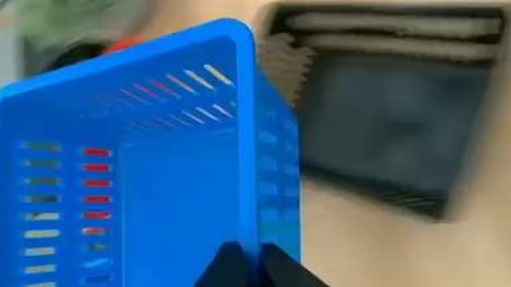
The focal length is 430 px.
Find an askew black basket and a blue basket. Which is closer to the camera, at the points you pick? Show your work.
Askew black basket: at (380, 68), depth ≈ 28.5 cm
Blue basket: at (144, 158), depth ≈ 18.4 cm
Depths: 18.4 < 28.5
Closer to the camera: blue basket
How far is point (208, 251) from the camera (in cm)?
16.8
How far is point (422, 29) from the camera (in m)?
0.26
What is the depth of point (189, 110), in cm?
15.5
